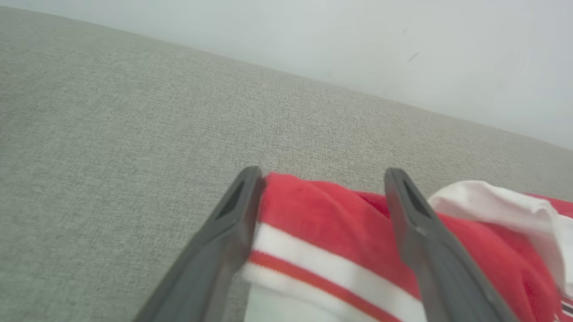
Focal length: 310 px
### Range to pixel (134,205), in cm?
16.9 centimeters.

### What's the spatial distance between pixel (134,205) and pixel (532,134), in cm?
69.7 centimeters.

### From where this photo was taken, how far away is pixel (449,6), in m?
0.418 meters.

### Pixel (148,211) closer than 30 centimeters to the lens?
Yep.

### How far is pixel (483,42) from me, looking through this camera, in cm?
45.0 centimeters.

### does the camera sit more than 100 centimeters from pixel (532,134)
Nope.

